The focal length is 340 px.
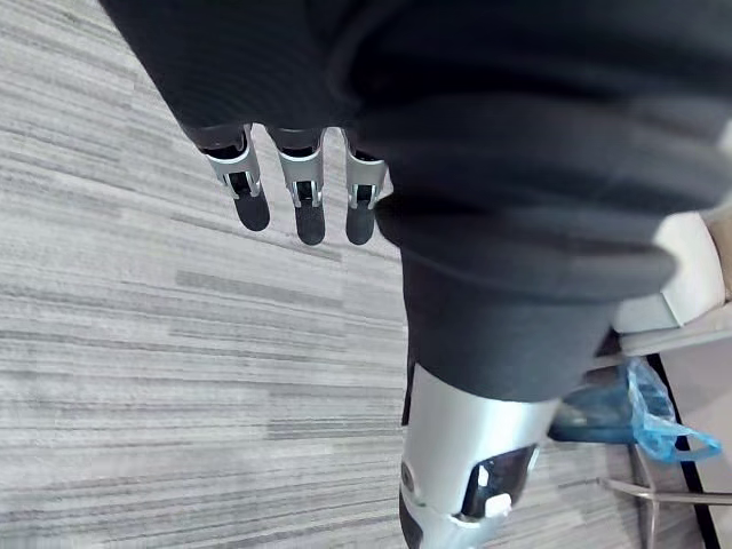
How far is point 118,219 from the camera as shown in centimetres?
57.8

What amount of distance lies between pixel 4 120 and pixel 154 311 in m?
0.37

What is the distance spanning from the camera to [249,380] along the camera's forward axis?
0.62m

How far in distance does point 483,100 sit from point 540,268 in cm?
2.5

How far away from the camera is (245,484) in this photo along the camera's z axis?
0.57 meters

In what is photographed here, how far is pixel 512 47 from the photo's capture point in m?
0.04

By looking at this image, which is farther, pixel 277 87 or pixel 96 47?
pixel 96 47

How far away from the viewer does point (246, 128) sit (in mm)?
105

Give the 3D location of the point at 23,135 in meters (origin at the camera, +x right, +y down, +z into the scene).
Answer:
(-0.552, -0.237, 0.538)

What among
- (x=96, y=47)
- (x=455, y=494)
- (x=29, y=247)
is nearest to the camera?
(x=455, y=494)

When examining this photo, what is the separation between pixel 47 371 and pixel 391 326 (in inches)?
23.44

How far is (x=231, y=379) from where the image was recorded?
0.60 m

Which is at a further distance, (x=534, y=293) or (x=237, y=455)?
(x=237, y=455)

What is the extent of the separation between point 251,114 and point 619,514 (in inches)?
55.79

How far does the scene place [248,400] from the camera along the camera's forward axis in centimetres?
60.5

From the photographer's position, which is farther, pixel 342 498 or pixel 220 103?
pixel 342 498

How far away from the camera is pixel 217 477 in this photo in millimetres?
549

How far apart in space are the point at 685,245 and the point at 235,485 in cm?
131.7

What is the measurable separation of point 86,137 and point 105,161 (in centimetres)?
4.9

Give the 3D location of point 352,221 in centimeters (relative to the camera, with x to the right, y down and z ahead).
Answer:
(-1.0, -3.0, 16.2)

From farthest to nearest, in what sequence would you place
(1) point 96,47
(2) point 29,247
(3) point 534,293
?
1. (1) point 96,47
2. (2) point 29,247
3. (3) point 534,293

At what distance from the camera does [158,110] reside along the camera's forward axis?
0.67m

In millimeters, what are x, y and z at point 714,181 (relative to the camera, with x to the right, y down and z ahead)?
(47, -14, 47)
